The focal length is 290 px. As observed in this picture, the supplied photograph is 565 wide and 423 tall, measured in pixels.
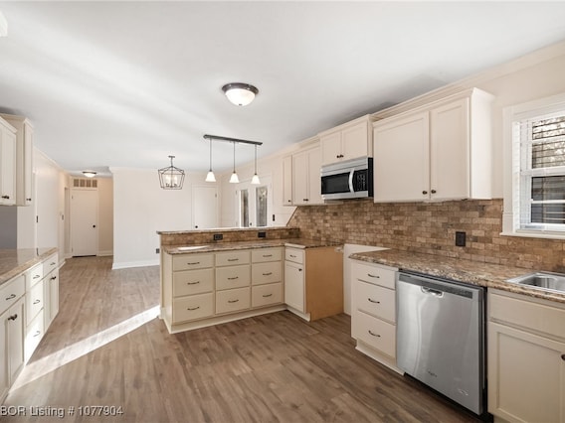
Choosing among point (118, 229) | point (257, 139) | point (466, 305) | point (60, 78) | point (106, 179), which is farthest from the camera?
point (106, 179)

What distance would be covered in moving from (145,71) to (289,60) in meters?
1.11

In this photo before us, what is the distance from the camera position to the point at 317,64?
2.11 m

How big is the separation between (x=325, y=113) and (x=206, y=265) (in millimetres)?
2185

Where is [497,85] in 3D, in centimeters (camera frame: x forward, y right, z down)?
(220, 166, -97)

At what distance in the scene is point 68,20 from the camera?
163cm

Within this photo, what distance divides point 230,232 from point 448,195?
8.85ft

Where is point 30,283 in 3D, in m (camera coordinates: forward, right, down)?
(2.51, -2.17, 0.62)

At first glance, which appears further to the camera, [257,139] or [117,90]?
[257,139]

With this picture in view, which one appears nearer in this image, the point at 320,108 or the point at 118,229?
the point at 320,108

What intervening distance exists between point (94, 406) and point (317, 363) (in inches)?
65.9

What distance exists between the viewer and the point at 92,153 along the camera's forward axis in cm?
519

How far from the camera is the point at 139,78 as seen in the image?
7.63ft

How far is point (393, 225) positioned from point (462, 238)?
2.40 feet

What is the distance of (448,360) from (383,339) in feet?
1.87

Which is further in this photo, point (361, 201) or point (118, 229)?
point (118, 229)

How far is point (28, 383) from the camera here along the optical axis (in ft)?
7.32

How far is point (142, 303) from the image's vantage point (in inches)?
165

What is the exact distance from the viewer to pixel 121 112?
309 centimetres

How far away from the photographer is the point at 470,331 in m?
1.79

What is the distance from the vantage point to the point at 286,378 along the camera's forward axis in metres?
2.29

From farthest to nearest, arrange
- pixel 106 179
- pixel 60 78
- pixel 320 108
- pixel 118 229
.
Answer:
1. pixel 106 179
2. pixel 118 229
3. pixel 320 108
4. pixel 60 78

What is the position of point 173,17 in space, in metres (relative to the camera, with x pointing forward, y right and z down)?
(1.60, -0.60, -1.07)
